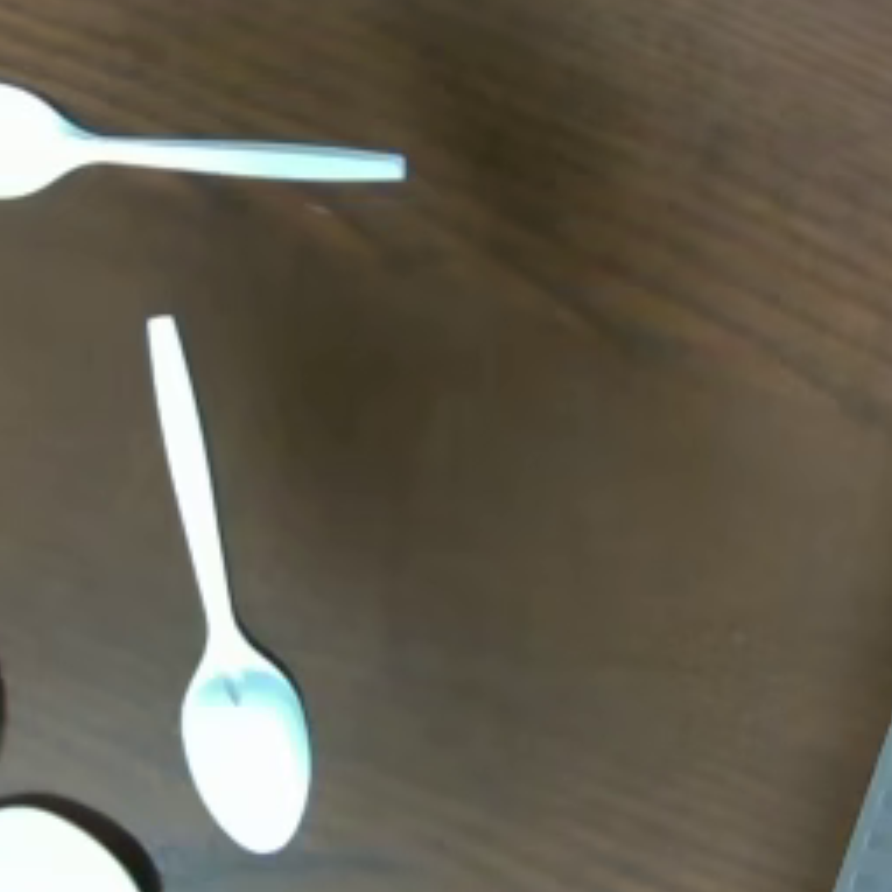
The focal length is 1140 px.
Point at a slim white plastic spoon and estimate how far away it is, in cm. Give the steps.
Location: (243, 722)
Edges: (161, 316), (268, 851)
Span in pixels = sqrt((268 - 161)^2 + (851 - 316)^2) = 546 px
Real span: about 17.1 cm
Depth = focal length * real span / span in pixels = 1140 * 17.1 / 546 = 35.7 cm
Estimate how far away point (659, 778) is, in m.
0.36
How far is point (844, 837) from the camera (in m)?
0.36
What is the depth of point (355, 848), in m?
0.35
